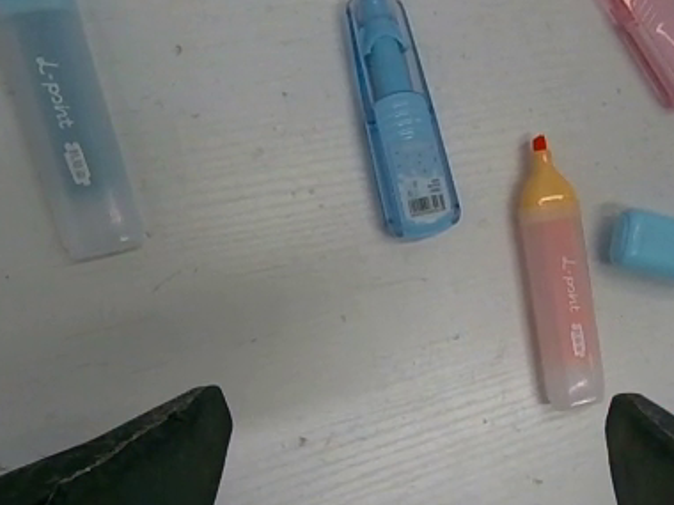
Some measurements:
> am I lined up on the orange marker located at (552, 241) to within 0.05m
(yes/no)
no
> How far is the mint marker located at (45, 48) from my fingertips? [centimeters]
15.9cm
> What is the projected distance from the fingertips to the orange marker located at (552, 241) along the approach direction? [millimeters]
106mm
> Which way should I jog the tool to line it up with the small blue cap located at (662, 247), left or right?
right
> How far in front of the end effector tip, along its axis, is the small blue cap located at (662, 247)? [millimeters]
111mm
